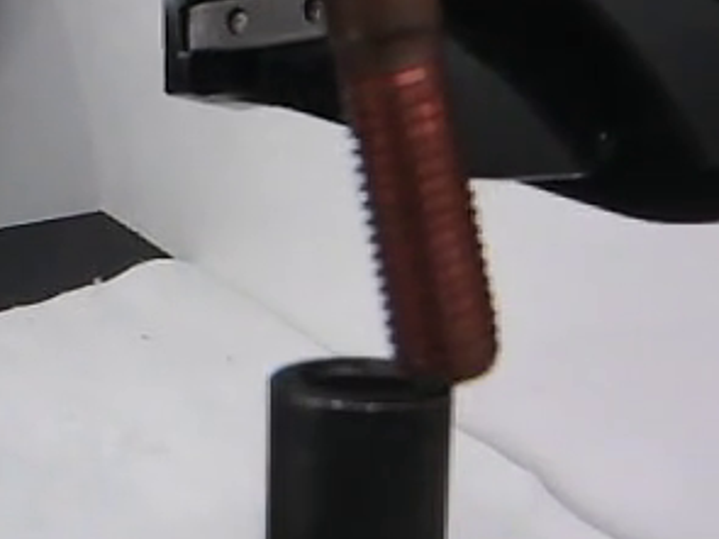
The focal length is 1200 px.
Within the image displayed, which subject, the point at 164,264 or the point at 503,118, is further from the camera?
the point at 164,264

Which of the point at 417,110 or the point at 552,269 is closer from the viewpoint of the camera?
the point at 417,110

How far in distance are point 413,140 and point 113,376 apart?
1.875 ft

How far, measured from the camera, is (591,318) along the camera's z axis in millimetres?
722

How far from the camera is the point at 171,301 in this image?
0.759 meters

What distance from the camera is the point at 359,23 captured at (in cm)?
9.5

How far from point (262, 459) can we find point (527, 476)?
0.197m

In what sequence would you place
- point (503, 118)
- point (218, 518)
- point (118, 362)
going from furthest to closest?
point (118, 362) > point (218, 518) > point (503, 118)

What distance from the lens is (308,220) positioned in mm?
776

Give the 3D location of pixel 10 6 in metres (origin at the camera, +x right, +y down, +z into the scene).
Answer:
(-0.239, -0.180, 0.830)

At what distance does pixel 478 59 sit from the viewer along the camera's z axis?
12.8 centimetres

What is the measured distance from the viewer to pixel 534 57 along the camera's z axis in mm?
131

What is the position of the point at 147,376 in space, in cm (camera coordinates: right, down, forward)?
(-11.8, 6.0, 66.2)

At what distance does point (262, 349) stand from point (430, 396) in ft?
2.125

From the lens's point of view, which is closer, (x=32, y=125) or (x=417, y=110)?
(x=417, y=110)

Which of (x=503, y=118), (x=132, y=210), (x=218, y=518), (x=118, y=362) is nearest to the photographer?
(x=503, y=118)

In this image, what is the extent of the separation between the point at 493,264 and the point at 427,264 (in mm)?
650

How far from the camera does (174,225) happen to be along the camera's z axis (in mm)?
819

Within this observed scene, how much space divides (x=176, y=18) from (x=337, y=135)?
0.565 m

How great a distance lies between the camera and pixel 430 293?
9.8 cm

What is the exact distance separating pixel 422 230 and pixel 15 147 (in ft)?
2.631

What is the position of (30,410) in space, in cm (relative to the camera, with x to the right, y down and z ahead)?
(-16.0, 6.9, 58.2)

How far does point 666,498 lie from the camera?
0.721 metres
